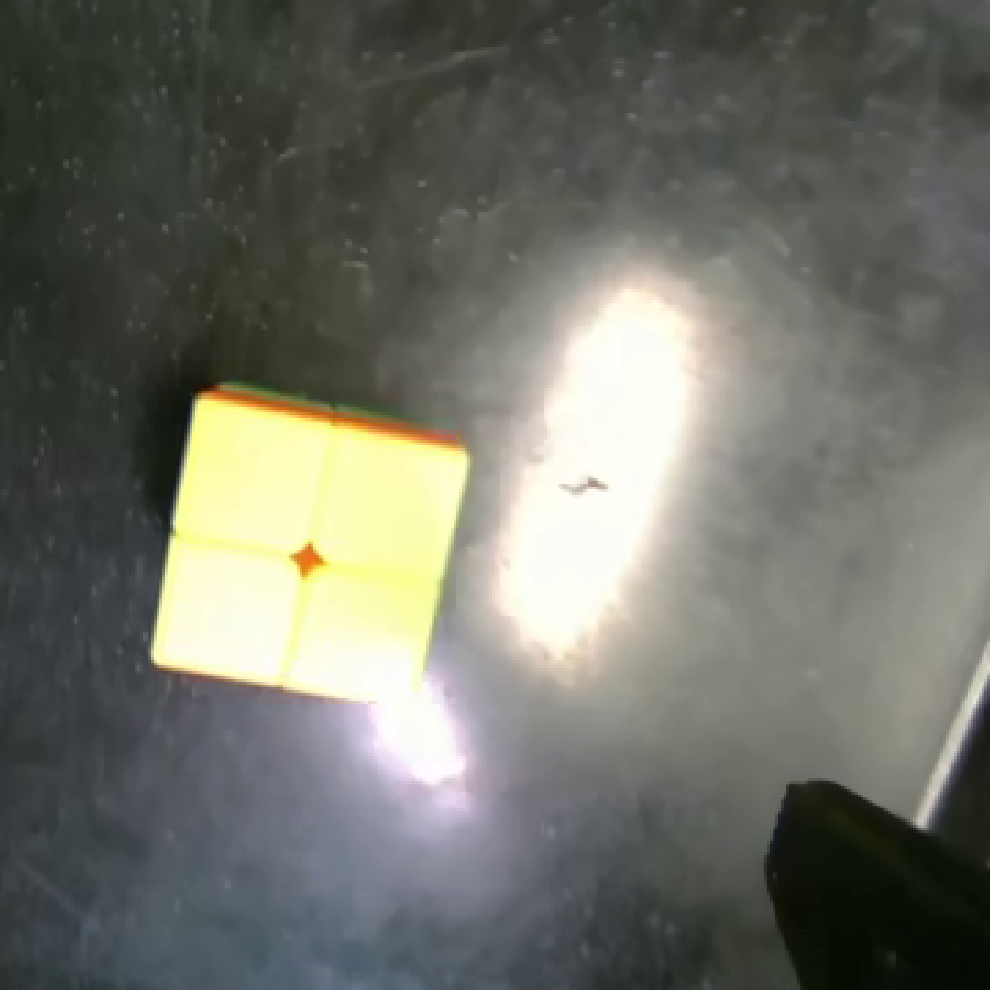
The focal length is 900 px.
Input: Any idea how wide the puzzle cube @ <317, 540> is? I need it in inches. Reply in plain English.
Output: Width-wise, the puzzle cube @ <317, 540> comes in at 2.1 inches.
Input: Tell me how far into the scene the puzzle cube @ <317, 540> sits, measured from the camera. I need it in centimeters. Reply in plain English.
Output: In this image, the depth of the puzzle cube @ <317, 540> is roughly 16.9 centimeters.
